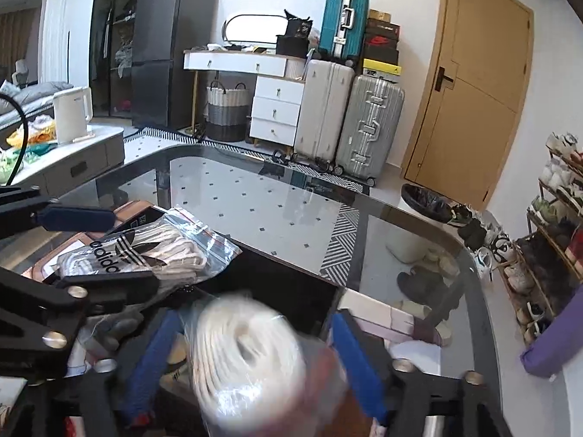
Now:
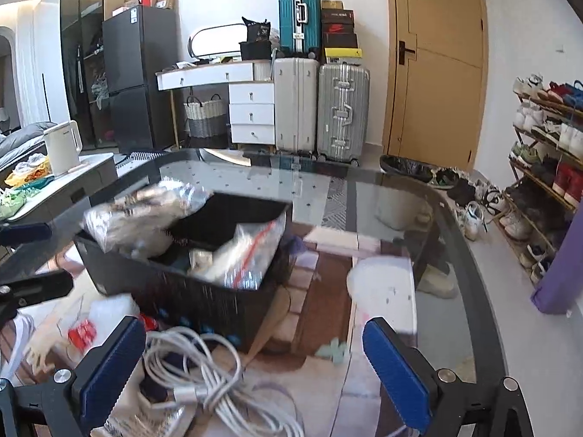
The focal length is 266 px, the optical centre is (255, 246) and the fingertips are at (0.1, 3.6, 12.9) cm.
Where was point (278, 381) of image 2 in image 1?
out of view
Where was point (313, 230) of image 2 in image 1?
[346, 294]
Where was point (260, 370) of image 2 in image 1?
out of view
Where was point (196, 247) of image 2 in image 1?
[201, 299]
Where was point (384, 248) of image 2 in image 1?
[417, 330]
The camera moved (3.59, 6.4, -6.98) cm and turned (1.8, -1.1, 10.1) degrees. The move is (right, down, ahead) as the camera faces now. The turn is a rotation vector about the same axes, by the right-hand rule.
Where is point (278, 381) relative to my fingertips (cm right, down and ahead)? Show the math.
In image 1: out of view, so can't triangulate
Estimated depth ≈ 18.3 cm
Right of the camera ≈ 1.8 cm
Down from the camera ≈ 10.2 cm
From the fingertips = (right, down, depth) - fingertips = (1.8, 10.2, 18.3) - (0.1, 3.6, 12.9) = (1.7, 6.6, 5.4) cm
Between the fingers? no
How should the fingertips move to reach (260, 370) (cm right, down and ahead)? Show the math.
In image 1: out of view, so can't triangulate
Estimated depth ≈ 19.0 cm
Right of the camera ≈ 0.4 cm
Down from the camera ≈ 9.6 cm
From the fingertips = (right, down, depth) - fingertips = (0.4, 9.6, 19.0) - (0.1, 3.6, 12.9) = (0.3, 6.0, 6.1) cm
Between the fingers? no
